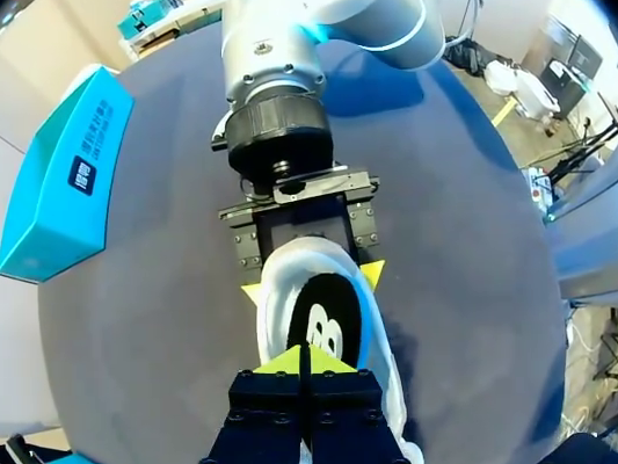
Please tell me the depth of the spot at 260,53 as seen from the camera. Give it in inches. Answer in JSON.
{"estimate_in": 6.5}
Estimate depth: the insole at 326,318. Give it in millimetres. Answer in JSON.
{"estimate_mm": 127}
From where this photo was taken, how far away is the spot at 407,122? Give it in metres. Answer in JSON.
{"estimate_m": 0.294}
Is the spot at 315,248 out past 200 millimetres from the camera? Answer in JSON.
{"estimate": false}
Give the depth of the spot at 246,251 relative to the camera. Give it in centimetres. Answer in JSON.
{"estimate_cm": 19.8}
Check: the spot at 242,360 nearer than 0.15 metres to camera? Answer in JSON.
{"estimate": false}
